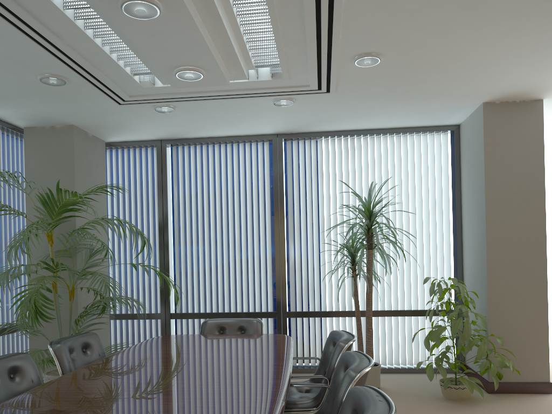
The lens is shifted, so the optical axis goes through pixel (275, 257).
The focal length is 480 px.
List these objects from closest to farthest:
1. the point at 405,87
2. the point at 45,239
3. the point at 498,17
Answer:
the point at 498,17 < the point at 405,87 < the point at 45,239

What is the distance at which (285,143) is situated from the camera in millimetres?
6174

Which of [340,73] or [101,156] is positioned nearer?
[340,73]

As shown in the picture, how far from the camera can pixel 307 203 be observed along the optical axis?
6.12 meters

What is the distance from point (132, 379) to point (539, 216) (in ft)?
14.1

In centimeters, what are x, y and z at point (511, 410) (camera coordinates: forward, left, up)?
(442, -219, -142)

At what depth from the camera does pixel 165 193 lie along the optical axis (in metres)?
6.17

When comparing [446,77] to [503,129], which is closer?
[446,77]

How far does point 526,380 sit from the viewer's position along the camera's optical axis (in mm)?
4935

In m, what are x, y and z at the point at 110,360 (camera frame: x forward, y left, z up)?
(3.47, 1.21, -0.75)

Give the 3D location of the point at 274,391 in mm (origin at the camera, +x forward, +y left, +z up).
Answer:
(2586, 10, -726)

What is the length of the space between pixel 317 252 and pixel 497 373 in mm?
2464

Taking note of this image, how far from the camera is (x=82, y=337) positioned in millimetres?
4044

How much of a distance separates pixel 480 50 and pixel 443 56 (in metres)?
0.27

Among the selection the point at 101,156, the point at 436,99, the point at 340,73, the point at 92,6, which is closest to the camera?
the point at 92,6

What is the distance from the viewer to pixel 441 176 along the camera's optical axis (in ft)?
19.4

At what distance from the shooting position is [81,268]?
4.74 meters

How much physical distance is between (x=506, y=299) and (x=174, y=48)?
4.00m

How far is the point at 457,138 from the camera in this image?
581 cm

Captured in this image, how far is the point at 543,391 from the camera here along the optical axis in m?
4.90

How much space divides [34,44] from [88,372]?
2.33m

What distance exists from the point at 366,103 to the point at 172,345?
3076mm
